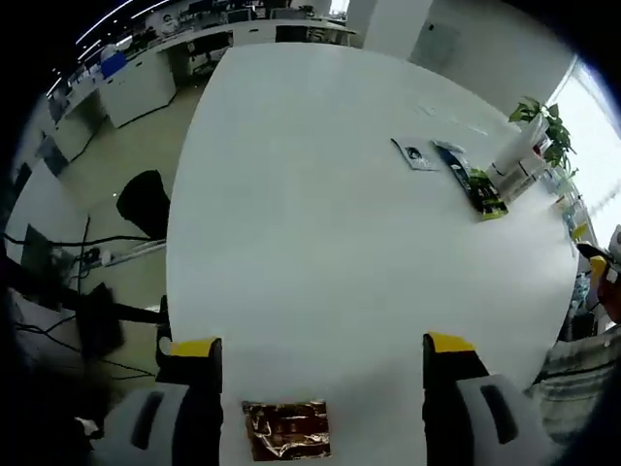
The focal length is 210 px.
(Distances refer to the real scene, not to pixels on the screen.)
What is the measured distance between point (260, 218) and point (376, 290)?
4.67 inches

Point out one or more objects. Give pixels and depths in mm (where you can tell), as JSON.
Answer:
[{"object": "small brown foil sachet", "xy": [286, 428]}, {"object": "plaid sleeve", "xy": [572, 374]}, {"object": "dark label", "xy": [414, 153], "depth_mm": 249}, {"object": "black-and-green packet", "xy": [484, 192], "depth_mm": 243}, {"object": "dark sachet", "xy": [452, 157], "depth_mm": 259}, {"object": "potted plant", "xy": [543, 118]}]

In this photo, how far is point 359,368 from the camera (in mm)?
138

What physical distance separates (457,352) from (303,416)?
0.391ft

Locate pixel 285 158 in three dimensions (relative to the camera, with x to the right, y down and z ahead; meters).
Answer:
(-0.037, -0.096, 0.209)

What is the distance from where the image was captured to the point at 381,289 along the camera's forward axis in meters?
0.167

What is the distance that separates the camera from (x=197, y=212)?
0.170 meters

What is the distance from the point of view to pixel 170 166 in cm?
103.6

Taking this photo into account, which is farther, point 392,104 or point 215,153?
point 392,104

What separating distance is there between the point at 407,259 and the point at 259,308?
0.137m

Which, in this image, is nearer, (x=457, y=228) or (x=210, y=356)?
(x=210, y=356)

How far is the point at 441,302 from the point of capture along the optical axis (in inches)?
6.67

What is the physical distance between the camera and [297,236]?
0.574 ft

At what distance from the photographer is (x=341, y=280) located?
16.5 centimetres

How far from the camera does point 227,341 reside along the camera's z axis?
13.3 cm

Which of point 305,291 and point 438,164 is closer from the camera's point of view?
point 305,291

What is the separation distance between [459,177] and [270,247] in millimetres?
281

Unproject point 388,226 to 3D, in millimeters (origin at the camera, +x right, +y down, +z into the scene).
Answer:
(67, -19, 193)
